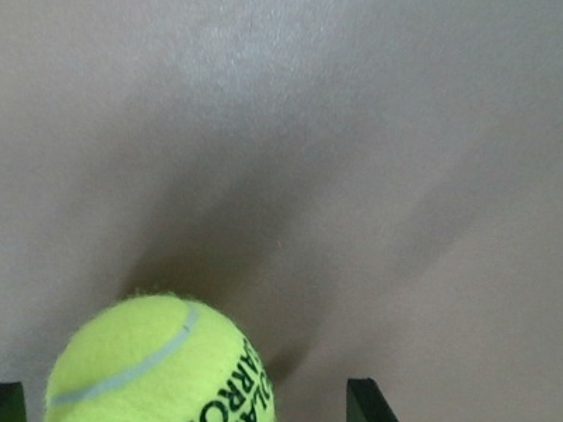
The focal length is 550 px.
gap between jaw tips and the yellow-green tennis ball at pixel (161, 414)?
2.0 centimetres
